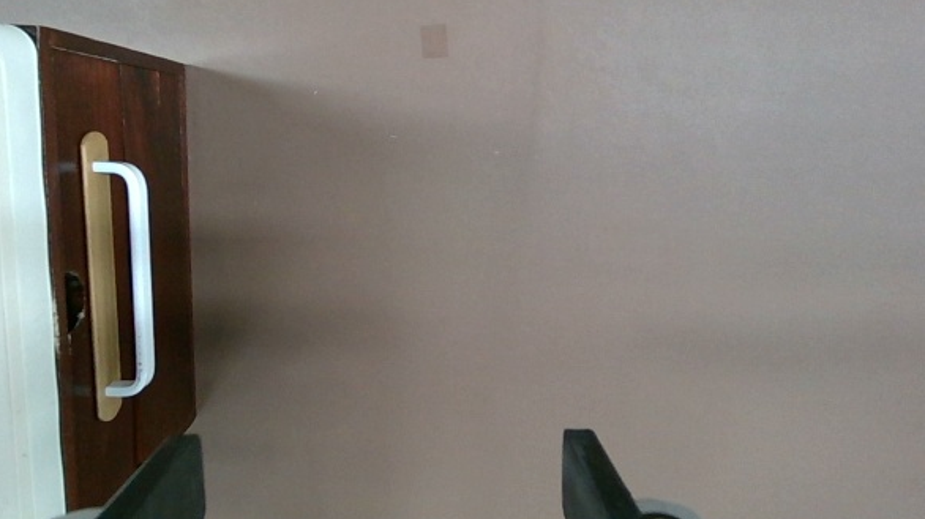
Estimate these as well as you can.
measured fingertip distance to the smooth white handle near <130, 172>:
33 cm
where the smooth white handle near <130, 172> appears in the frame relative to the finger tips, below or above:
above
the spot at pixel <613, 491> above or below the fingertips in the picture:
below
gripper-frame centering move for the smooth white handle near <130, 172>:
left by 19 cm, up by 4 cm
